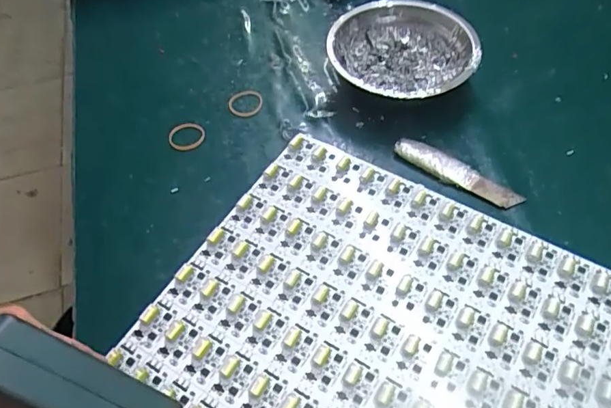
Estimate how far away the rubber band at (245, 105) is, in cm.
41.2
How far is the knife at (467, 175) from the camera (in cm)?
36.4
